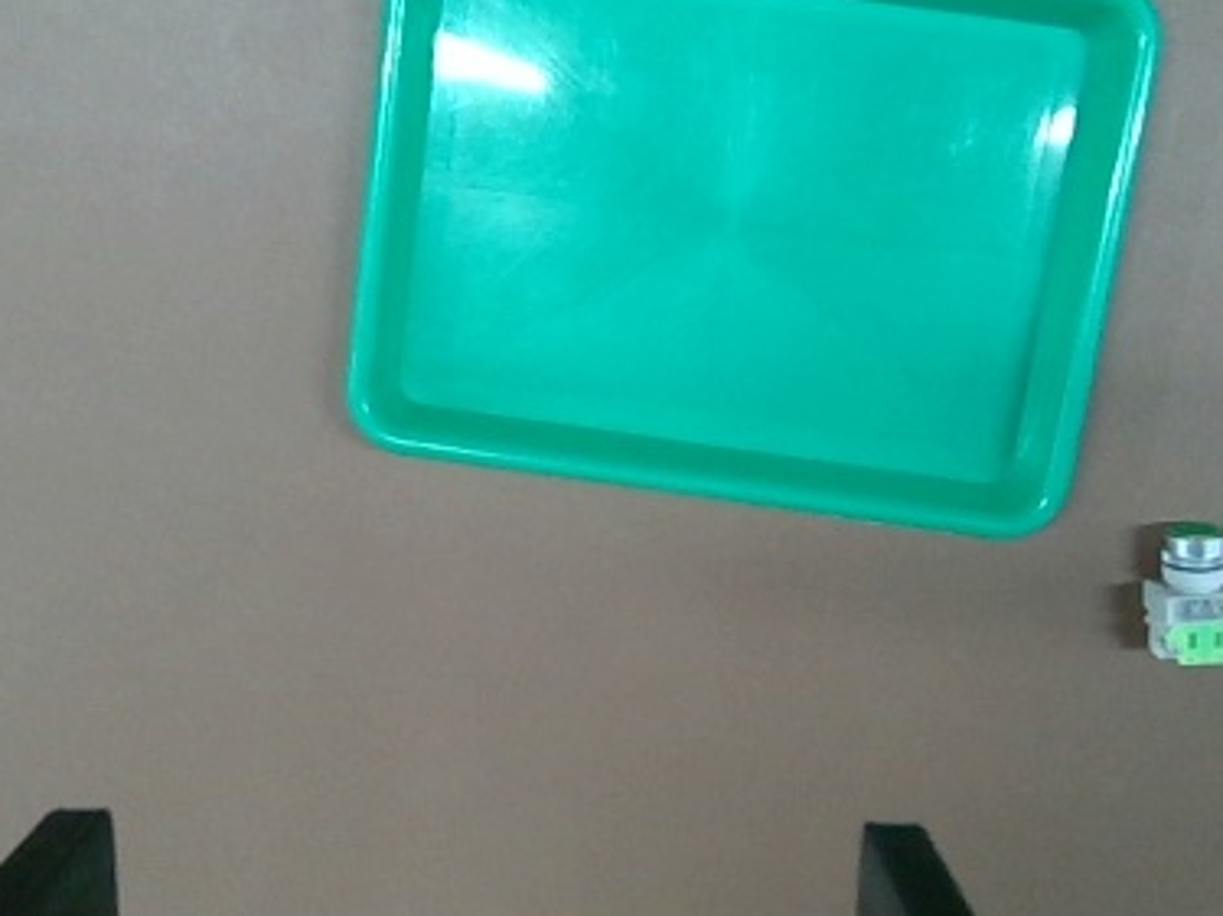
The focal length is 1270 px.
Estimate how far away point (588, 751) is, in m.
0.644
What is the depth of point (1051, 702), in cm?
62.5
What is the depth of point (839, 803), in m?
0.641
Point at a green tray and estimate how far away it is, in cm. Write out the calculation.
Position in the image: (748, 210)
Edge pixels: (374, 169), (1112, 263)
Span in pixels = sqrt((1112 - 374)^2 + (263 - 169)^2) = 744 px
Physical span: about 33.4 cm
Depth = focal length * physical span / span in pixels = 1270 * 33.4 / 744 = 57.0 cm
